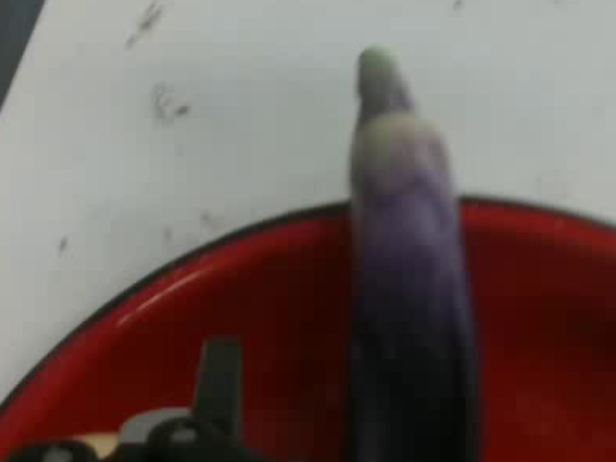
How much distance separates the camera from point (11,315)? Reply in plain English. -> Looking through the camera, point (11,315) is about 28.5 cm away.
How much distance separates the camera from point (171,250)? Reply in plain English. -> Looking through the camera, point (171,250) is about 28.5 cm away.
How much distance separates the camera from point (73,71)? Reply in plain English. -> Looking through the camera, point (73,71) is about 31.9 cm away.
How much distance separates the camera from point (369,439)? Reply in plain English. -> Looking through the camera, point (369,439) is about 20.2 cm away.
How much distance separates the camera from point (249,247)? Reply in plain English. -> Looking through the camera, point (249,247) is about 24.1 cm away.
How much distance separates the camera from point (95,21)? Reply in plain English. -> Looking through the camera, point (95,21) is about 32.7 cm away.
